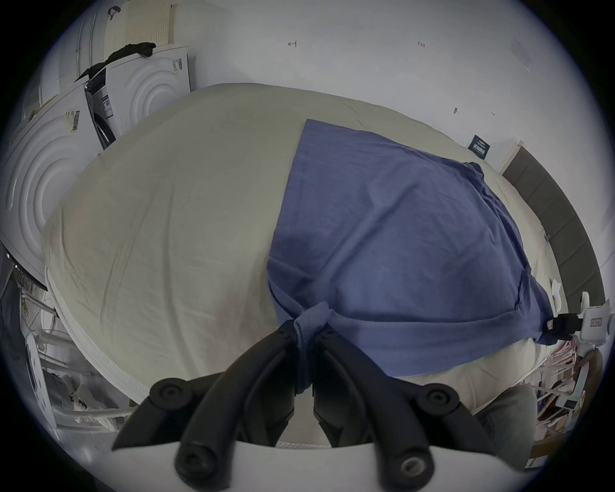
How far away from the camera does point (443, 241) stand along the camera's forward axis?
0.695 feet

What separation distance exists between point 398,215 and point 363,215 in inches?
2.18

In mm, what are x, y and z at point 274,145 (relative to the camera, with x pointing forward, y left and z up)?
(284, 58, 177)

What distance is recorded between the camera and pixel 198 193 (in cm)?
20.6

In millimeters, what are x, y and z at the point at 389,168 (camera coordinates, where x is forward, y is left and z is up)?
(294, -151, 143)

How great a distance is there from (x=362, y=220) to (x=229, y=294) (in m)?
0.162

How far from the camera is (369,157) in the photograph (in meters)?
0.305

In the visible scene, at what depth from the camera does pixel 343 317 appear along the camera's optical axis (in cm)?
14.5

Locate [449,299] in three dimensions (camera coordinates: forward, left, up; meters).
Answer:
(0.166, -0.168, -0.063)

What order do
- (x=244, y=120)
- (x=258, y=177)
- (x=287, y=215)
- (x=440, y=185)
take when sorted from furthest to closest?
(x=244, y=120) → (x=440, y=185) → (x=258, y=177) → (x=287, y=215)

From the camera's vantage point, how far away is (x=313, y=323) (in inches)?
4.10

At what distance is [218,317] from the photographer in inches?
5.29

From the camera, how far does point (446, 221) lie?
0.771 ft

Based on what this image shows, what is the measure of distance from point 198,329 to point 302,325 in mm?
96

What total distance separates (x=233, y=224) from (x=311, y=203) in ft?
0.309

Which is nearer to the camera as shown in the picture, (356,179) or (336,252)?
(336,252)

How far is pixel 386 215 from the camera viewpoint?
21.9 centimetres

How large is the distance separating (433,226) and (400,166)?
0.155m

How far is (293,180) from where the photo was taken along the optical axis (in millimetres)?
236

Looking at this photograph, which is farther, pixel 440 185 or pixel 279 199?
pixel 440 185

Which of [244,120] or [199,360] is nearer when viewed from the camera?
[199,360]

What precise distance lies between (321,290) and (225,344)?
0.311 feet

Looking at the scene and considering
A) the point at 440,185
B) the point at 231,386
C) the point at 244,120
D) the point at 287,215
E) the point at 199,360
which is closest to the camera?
the point at 231,386
